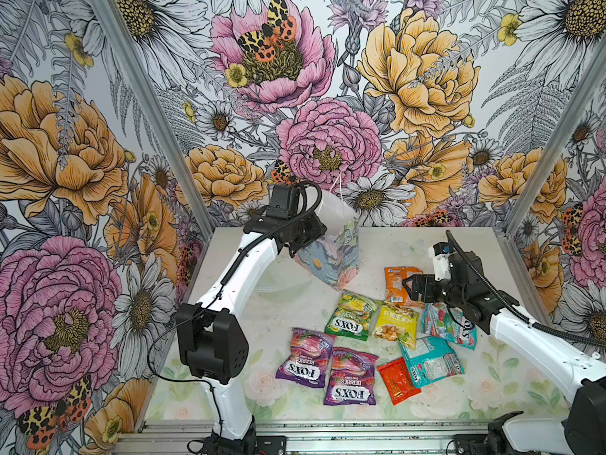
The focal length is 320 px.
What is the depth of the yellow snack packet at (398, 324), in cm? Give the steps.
Endpoints: (378, 317), (417, 331)
Physical size ≈ 12.3 cm
Size in the image = √((417 − 378)² + (331 − 317)²) = 41 px
Depth = focal length × physical size / size in the image = 320 × 12.3 / 41 = 96.0 cm
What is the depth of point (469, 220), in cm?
126.2
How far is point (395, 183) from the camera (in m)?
1.116
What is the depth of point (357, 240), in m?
0.980
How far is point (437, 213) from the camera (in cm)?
123.2
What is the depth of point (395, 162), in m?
1.054
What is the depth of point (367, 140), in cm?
99.7
